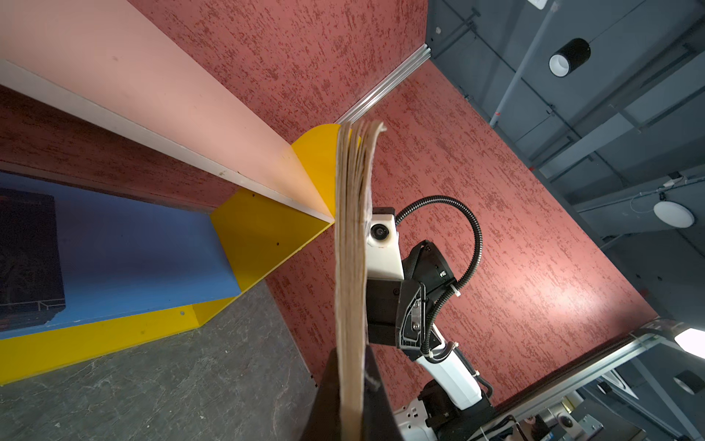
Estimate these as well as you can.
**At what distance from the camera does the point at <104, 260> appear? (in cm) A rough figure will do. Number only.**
35

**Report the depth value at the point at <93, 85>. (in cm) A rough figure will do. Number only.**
14

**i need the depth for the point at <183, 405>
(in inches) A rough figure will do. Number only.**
18

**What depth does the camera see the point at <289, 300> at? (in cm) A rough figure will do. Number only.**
95

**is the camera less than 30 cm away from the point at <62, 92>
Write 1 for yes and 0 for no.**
1

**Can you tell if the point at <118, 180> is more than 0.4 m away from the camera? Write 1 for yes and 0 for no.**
1

